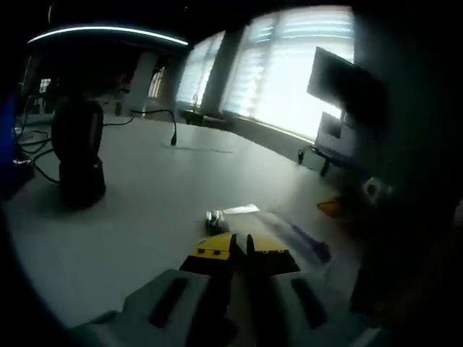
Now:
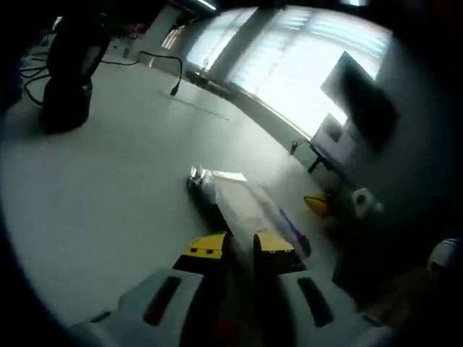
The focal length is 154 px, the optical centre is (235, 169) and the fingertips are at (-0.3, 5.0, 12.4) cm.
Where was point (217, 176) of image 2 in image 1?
[230, 213]
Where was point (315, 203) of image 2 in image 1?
[329, 207]
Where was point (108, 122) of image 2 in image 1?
[125, 188]
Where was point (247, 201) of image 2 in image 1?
[259, 228]
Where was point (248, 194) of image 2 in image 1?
[260, 221]
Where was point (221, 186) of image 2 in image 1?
[233, 221]
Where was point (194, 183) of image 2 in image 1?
[212, 225]
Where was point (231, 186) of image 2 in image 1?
[244, 218]
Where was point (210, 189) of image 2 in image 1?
[225, 226]
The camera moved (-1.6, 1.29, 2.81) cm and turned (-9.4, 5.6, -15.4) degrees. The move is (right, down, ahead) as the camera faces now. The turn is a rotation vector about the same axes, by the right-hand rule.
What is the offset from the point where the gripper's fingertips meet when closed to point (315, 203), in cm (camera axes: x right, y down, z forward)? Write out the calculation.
Same point in image 1: (329, 207)
Lens distortion: too large to triangulate
Depth by eye: about 28.1 cm
Right of the camera: about 16.7 cm
Down from the camera: about 7.1 cm
Offset = (right, down, depth) - fingertips = (16.7, 7.1, 28.1) - (-0.3, 5.0, 12.4) = (17.0, 2.1, 15.7) cm
Between the fingers? no
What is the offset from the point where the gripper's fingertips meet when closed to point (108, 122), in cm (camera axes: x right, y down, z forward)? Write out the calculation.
Same point in image 1: (125, 188)
Lens distortion: too large to triangulate
Depth by eye: about 15.6 cm
Right of the camera: about -18.0 cm
Down from the camera: about -6.7 cm
Offset = (right, down, depth) - fingertips = (-18.0, -6.7, 15.6) - (-0.3, 5.0, 12.4) = (-17.7, -11.7, 3.2) cm
Between the fingers? no
